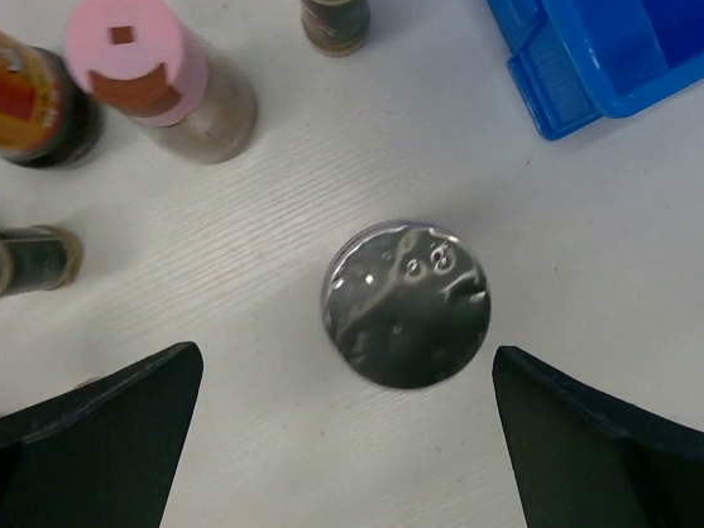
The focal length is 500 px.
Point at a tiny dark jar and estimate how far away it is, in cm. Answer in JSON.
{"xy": [18, 259], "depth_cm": 24.6}
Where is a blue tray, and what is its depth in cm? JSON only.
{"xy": [675, 39], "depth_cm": 27.8}
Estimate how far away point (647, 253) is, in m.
0.311
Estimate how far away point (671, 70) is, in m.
0.219
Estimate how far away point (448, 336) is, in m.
0.154
